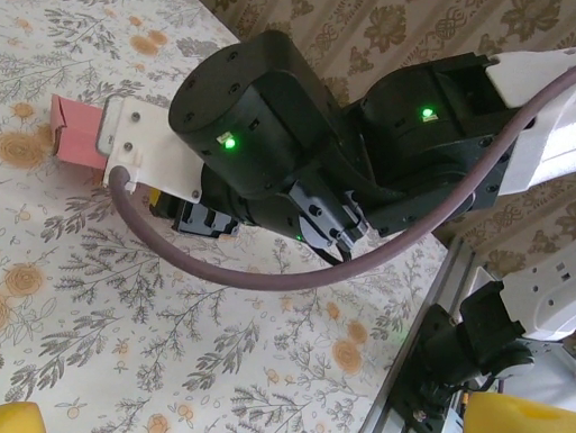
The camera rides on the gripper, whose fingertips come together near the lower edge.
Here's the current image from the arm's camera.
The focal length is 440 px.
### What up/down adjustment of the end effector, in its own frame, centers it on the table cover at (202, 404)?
20.5 cm down

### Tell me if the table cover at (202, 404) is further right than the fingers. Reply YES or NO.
NO

